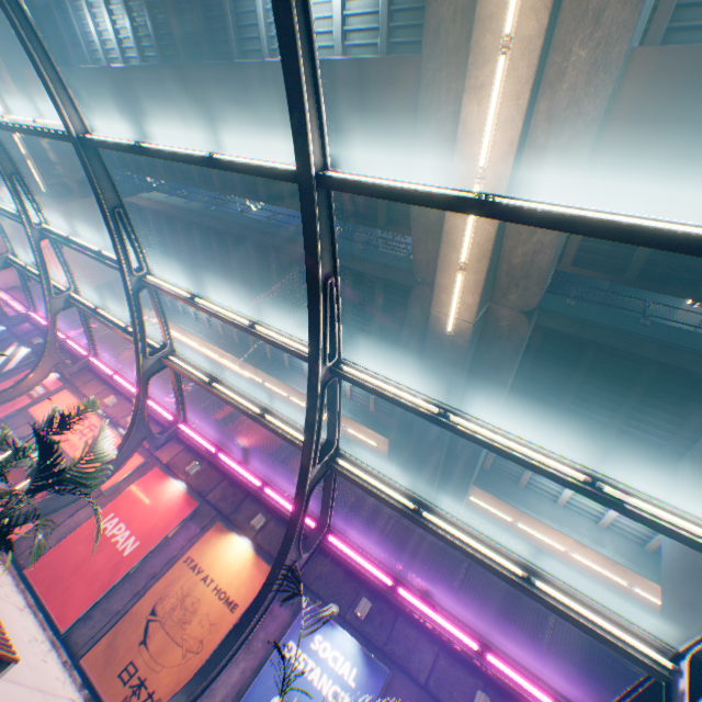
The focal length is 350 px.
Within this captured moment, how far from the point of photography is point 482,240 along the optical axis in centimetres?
964

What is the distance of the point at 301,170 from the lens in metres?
4.87

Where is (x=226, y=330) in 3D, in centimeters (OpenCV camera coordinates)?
(-984, -160, 2773)

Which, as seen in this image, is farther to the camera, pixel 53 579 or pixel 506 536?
pixel 506 536

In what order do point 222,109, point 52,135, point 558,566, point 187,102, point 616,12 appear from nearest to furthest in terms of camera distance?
1. point 616,12
2. point 52,135
3. point 222,109
4. point 187,102
5. point 558,566

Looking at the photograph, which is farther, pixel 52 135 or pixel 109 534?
pixel 109 534

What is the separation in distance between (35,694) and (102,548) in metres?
4.55

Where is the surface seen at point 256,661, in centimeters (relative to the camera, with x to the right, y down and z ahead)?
(-241, 789, 891)

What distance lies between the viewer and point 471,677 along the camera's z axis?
8.59m

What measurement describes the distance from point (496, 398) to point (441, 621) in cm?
731

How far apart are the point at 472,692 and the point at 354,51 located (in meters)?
18.8

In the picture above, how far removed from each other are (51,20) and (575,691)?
3724 cm

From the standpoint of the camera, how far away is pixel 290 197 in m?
16.9

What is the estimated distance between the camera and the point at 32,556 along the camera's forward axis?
546 centimetres

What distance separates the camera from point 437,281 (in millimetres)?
11117

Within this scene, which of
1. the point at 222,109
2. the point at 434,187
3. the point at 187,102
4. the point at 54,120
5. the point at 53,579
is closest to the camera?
the point at 434,187

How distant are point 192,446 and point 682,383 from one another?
57.8 feet

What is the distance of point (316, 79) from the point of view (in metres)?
4.32

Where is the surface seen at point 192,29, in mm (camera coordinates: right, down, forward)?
(-6812, -13837, 15086)

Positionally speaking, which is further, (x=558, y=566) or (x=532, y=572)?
(x=558, y=566)

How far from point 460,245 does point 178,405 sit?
37.5 ft

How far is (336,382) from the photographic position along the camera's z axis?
759 cm

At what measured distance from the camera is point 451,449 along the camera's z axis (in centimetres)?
1591
